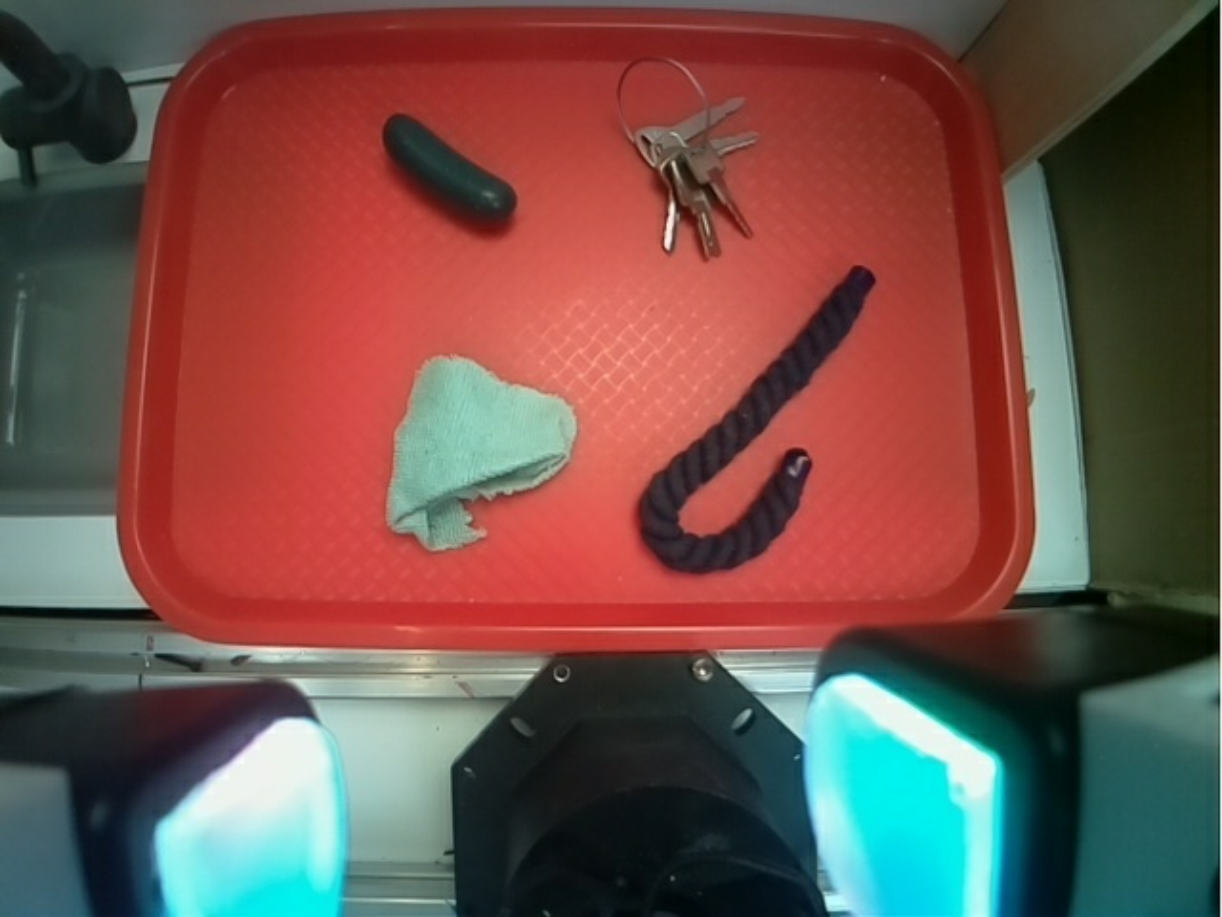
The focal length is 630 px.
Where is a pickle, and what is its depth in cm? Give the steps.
Position in the image: (447, 169)
Endpoints: (432, 192), (460, 153)
Size in pixels = sqrt((460 - 432)^2 + (192 - 153)^2) = 48 px
Real size: about 2.3 cm
Depth = focal length * real size / size in pixels = 630 * 2.3 / 48 = 30.2 cm
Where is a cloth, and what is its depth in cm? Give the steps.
Position in the image: (474, 451)
Endpoints: (437, 548), (507, 383)
Size in pixels = sqrt((507 - 437)^2 + (548 - 383)^2) = 179 px
Real size: about 8.3 cm
Depth = focal length * real size / size in pixels = 630 * 8.3 / 179 = 29.2 cm
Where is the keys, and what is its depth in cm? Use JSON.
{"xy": [692, 163], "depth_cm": 31.1}
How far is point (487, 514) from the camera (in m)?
0.30
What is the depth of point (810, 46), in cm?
31.4
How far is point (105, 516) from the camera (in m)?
0.31
